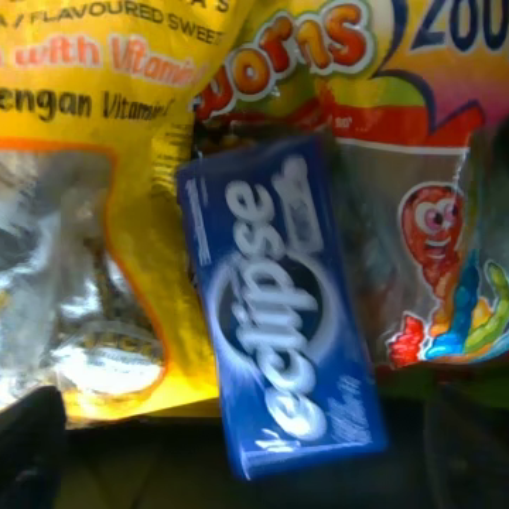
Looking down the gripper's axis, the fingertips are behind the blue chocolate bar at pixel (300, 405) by 1.2 centimetres.
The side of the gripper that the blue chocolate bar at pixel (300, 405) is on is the right.
